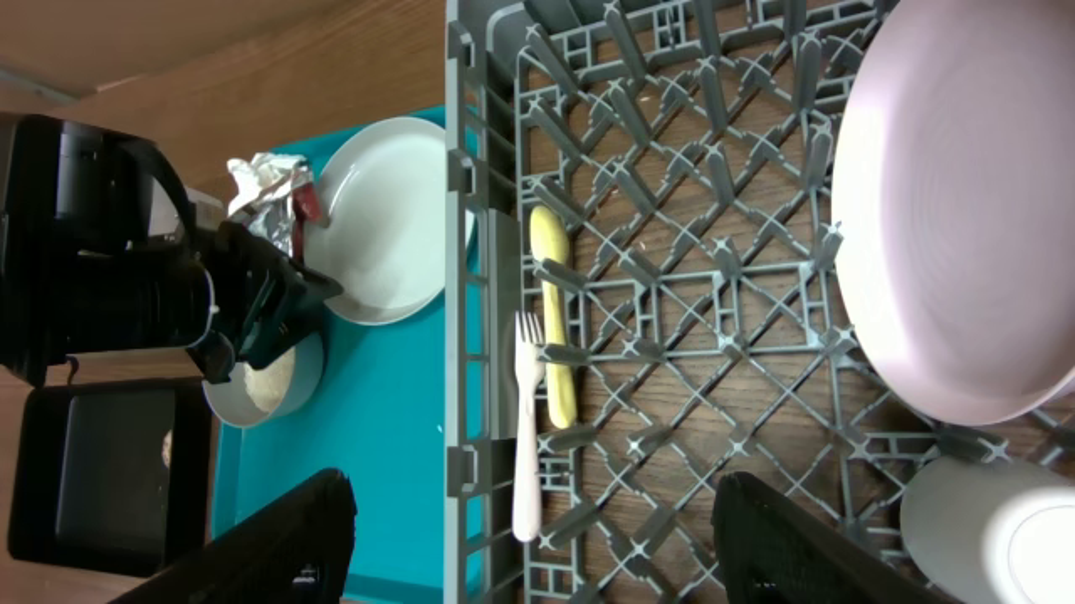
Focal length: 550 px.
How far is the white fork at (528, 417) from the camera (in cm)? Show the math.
Real size ≈ 15.6 cm
Edge pixels: (526, 541), (530, 313)
Apparent size = √((530 − 526)² + (541 − 313)²) = 228 px
Depth = focal length × real size / apparent size = 550 × 15.6 / 228 = 37.6 cm
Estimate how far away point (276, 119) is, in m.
0.589
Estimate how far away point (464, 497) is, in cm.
32.6
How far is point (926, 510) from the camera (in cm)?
25.8
